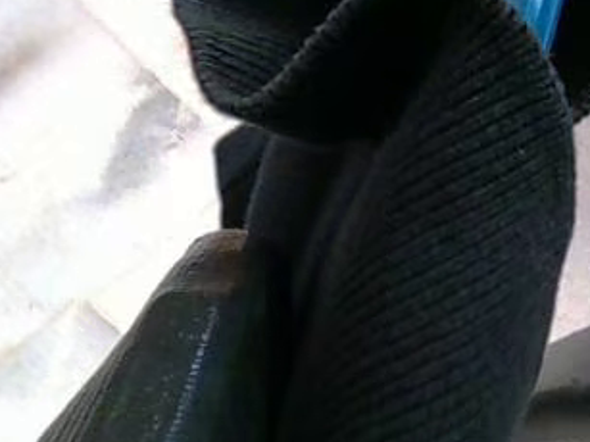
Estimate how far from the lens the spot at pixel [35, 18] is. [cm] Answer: 111.5 centimetres
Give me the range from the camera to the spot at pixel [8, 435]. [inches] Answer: 31.8 inches
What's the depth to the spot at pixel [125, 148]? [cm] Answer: 101.9 centimetres
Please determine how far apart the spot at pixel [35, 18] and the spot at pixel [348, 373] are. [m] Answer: 1.142 metres
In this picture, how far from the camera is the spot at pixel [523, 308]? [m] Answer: 0.067 metres
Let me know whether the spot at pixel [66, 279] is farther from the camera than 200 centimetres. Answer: No
